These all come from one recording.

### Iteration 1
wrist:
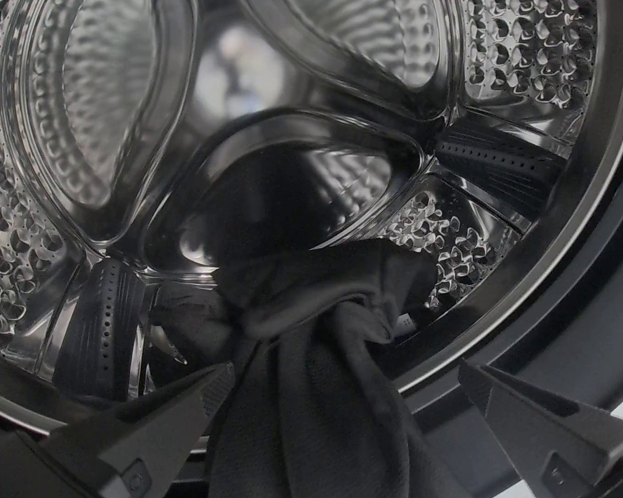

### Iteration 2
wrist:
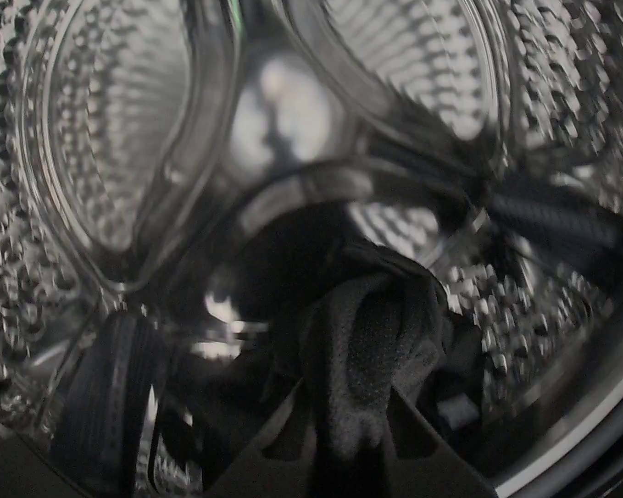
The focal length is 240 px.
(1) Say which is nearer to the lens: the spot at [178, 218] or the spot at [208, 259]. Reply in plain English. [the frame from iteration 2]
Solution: The spot at [178, 218] is in front.
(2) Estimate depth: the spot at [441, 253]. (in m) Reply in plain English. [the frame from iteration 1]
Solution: 0.251 m.
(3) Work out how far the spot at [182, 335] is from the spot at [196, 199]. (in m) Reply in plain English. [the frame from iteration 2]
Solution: About 0.170 m, straight-line.
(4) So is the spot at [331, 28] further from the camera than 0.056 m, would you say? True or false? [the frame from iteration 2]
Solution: true
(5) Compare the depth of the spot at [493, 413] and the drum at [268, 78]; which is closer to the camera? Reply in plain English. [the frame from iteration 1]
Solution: Closer: the spot at [493, 413]
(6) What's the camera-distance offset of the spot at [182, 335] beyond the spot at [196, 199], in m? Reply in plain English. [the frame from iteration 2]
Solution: 0.074 m more distance.
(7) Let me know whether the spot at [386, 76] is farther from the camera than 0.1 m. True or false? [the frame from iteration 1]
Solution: true
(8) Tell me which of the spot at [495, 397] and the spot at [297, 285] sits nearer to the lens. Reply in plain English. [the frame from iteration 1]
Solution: It looks like the spot at [495, 397] is nearer.
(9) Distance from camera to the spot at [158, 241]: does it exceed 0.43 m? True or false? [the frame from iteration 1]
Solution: false
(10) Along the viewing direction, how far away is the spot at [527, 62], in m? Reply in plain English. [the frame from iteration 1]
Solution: It's 0.132 m away.
